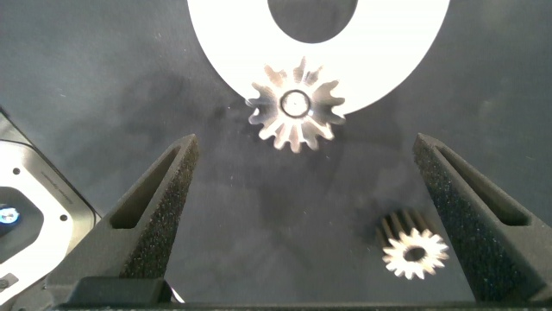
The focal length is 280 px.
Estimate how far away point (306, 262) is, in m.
0.23
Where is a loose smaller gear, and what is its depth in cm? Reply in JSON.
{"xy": [415, 250], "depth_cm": 18.9}
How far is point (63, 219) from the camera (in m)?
0.28
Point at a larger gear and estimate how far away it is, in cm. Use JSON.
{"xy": [296, 103], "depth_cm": 13.0}
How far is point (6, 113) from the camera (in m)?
0.20
